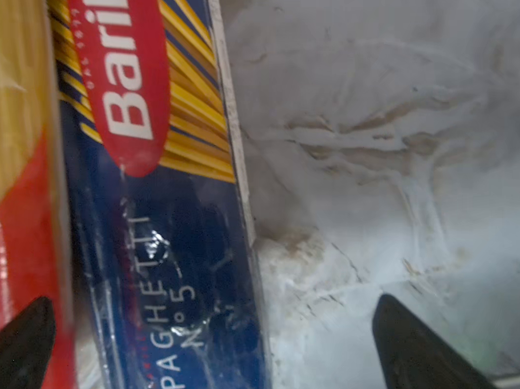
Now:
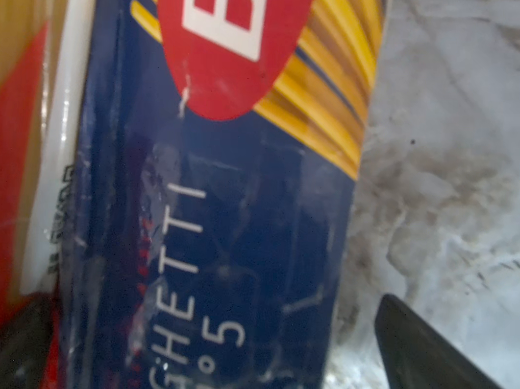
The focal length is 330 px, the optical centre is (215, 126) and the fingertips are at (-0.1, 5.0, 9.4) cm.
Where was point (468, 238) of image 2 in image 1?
[298, 280]
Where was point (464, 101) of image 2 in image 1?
[285, 191]
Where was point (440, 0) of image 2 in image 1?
[263, 130]
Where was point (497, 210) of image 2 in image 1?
[314, 261]
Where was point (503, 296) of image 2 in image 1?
[325, 320]
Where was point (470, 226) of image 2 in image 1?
[298, 272]
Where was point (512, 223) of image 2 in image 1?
[325, 269]
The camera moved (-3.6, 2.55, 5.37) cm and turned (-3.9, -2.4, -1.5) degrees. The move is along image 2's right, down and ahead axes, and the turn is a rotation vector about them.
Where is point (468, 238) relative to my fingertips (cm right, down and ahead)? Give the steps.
Match in image 1: (298, 280)
Lens distortion: small
Corrected for the turn = (298, 280) rotated by (3.9, 2.4, 1.5) degrees = (306, 257)
Disparity in x = 306 - 468 = -162 px
Pixels from centre = 306 - 215 = 91 px
Depth = (focal length * move right - pixels from centre * move ahead) / disparity = (330 * (-3.6) - 91 * 5.37) / (-162) = (-1188 - 488.67) / (-162) = -1676.67 / (-162) = 10.3 cm
Right of the camera: about 7.9 cm
Down from the camera: about 3.3 cm
Offset = (right, down, depth) - fingertips = (7.9, 3.3, 10.3) - (-0.1, 5.0, 9.4) = (8.0, -1.7, 0.9) cm
Between the fingers? no
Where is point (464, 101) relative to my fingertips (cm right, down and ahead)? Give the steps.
Match in image 1: (285, 191)
Lens distortion: small
Corrected for the turn = (285, 191) rotated by (3.9, 2.4, 1.5) degrees = (297, 170)
Disparity in x = 297 - 464 = -167 px
Pixels from centre = 297 - 215 = 82 px
Depth = (focal length * move right - pixels from centre * move ahead) / disparity = (330 * (-3.6) - 82 * 5.37) / (-167) = (-1188 - 440.34) / (-167) = -1628.34 / (-167) = 9.8 cm
Right of the camera = (x - centre x) * depth / focal length = (464 - 215) * 9.8 / 330 = 7.4 cm
Down from the camera = (y - centre y) * depth / focal length = (101 - 126) * 9.8 / 330 = -0.7 cm
Offset = (right, down, depth) - fingertips = (7.4, -0.7, 9.8) - (-0.1, 5.0, 9.4) = (7.5, -5.7, 0.4) cm
Between the fingers? no
